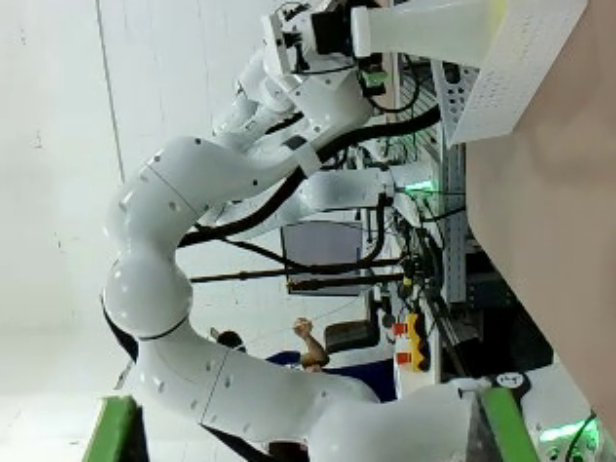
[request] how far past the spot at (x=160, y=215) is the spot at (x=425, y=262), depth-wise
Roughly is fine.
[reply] Approx. 1.4 m.
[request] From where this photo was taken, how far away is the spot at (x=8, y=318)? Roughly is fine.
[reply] Approx. 4.4 m.
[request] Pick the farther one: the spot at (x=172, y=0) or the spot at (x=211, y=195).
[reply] The spot at (x=172, y=0).
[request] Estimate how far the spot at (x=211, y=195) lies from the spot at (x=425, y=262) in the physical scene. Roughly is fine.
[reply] Approx. 1.4 m.
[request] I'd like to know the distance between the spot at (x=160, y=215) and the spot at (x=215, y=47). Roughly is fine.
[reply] Approx. 3.4 m.
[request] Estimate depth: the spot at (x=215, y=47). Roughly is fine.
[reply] Approx. 4.1 m.
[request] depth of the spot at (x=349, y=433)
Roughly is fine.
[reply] Approx. 0.9 m.
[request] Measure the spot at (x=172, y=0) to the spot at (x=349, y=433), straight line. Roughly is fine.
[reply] Approx. 3.6 m.
